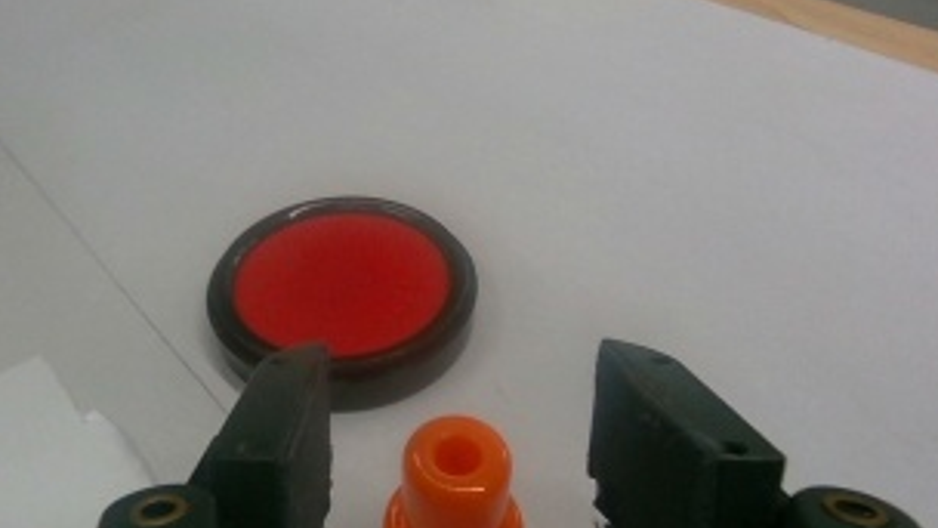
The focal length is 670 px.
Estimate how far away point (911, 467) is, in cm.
14.4
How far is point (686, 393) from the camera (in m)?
0.084
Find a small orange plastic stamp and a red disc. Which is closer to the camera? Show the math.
Small orange plastic stamp: pixel (452, 526), depth: about 11.1 cm
Red disc: pixel (344, 279), depth: about 17.2 cm
Compare the depths: 11.1 < 17.2
Answer: small orange plastic stamp
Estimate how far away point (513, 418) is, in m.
0.157
